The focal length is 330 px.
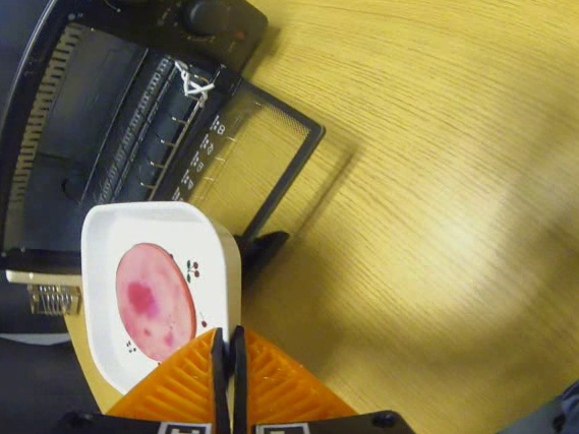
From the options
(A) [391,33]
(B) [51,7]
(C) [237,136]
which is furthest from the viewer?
(C) [237,136]

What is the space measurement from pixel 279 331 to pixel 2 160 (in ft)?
0.877

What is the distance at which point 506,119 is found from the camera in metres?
0.163

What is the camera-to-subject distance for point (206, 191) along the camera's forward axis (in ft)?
0.932

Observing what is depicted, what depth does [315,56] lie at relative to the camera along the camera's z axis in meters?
0.236

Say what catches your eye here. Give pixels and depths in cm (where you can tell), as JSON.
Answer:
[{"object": "black toaster oven", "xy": [56, 131]}, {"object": "wooden table", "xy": [473, 131], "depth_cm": 17.5}, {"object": "white string", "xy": [189, 83]}, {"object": "white square plate", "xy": [229, 253]}]

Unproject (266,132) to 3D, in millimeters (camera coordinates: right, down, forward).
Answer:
(-18, -78, 257)

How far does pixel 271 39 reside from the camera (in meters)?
0.261

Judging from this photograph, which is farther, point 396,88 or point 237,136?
point 237,136

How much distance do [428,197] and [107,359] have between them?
10.33 inches

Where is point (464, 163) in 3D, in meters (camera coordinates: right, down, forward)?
(0.109, -0.035, 0.177)

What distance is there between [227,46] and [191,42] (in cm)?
3.3

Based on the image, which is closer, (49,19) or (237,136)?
(49,19)

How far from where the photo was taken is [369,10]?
0.212 meters

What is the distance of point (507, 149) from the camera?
0.534 feet

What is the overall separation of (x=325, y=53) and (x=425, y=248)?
185 millimetres

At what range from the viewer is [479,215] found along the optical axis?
17.1 centimetres

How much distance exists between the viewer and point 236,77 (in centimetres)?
25.1
